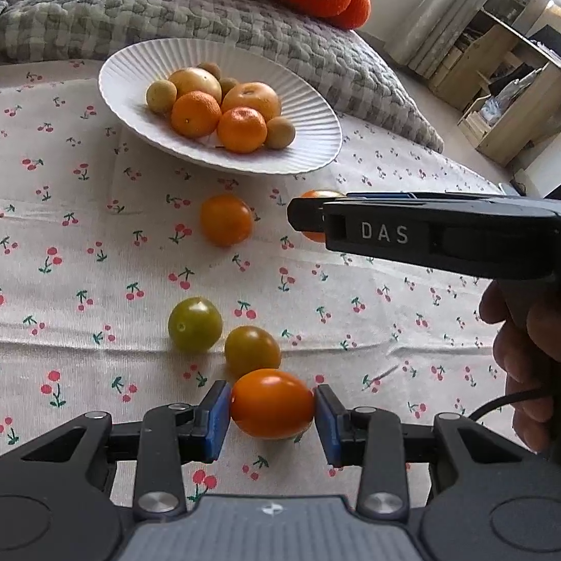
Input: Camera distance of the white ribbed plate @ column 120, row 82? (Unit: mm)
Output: It's roughly 249 millimetres from the lens.
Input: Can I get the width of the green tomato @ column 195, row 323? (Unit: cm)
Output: 3.0 centimetres or so.
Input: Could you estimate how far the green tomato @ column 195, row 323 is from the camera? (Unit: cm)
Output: About 19.2 centimetres from the camera.
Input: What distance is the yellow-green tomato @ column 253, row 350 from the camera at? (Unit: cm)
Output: Depth: 19.6 centimetres.
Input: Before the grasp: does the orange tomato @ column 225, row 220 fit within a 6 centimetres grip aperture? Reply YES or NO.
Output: YES
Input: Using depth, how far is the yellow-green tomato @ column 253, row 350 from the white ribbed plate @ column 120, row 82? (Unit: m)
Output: That's roughly 0.235 metres.
